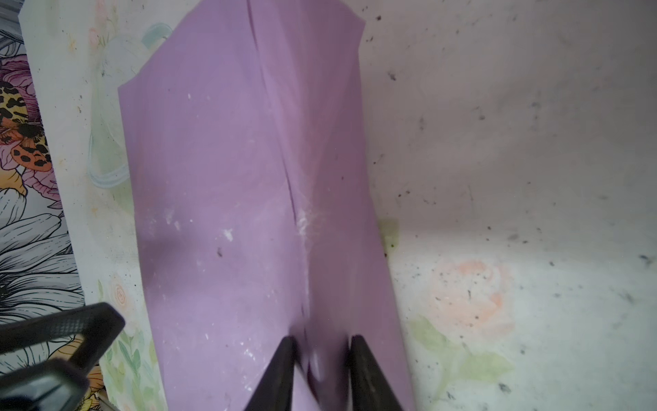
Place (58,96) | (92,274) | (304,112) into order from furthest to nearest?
(92,274) > (58,96) > (304,112)

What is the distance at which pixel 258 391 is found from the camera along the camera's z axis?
0.215 feet

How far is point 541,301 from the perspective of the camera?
11.3 centimetres

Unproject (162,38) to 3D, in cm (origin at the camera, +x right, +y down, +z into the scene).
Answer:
(-15.5, -16.3, 22.3)

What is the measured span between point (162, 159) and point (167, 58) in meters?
0.04

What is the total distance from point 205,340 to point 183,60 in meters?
0.13

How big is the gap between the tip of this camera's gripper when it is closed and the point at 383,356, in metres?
0.05

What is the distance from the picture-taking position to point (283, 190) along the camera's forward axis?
8.0 centimetres

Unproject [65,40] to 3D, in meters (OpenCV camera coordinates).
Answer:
(-0.361, -0.235, 0.324)

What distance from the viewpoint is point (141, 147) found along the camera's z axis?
131mm

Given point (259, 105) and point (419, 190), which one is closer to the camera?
point (259, 105)

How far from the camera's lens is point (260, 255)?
91mm

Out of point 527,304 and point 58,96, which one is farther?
point 58,96

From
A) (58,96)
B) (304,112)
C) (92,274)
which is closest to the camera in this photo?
(304,112)

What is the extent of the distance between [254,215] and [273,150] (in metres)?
0.03

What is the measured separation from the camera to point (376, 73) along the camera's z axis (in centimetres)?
13.4

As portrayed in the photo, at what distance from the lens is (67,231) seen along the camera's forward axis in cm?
48.7

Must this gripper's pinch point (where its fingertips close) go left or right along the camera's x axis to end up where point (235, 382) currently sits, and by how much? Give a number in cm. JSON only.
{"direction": "left", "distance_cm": 4.1}

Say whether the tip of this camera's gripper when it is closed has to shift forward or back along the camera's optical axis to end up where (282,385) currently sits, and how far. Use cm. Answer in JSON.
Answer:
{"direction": "back", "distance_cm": 2.7}

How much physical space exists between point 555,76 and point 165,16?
11.75 inches

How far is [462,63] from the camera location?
0.11m

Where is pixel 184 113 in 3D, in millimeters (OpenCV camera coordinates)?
(-64, -46, 107)

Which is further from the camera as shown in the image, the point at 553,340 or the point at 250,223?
the point at 553,340

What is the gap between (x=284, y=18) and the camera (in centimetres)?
7.3

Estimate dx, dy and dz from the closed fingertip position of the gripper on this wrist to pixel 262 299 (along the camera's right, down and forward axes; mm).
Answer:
(-24, -19, 1)

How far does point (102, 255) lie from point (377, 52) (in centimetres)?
48.7

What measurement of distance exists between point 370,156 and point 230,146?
0.08 metres
